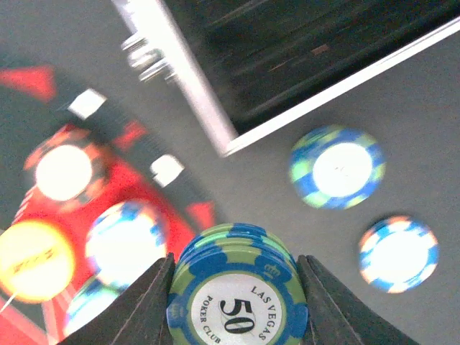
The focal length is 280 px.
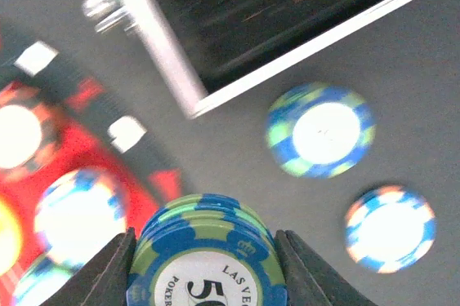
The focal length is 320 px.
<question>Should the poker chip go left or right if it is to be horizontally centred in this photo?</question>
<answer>Left.</answer>
